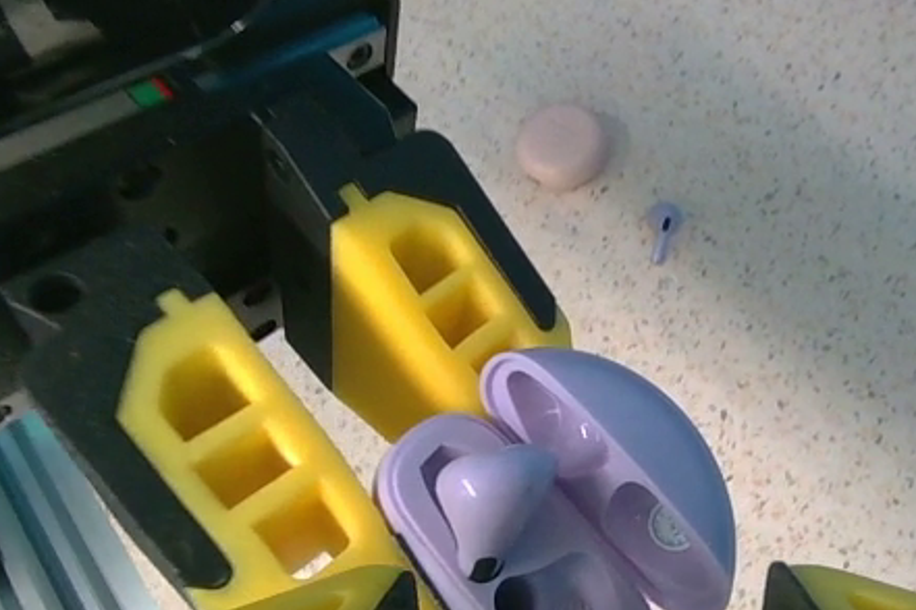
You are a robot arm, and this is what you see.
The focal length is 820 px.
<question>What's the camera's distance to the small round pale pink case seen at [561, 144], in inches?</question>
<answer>16.8 inches from the camera.</answer>
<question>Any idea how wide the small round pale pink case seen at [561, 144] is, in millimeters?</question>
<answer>About 48 millimeters.</answer>
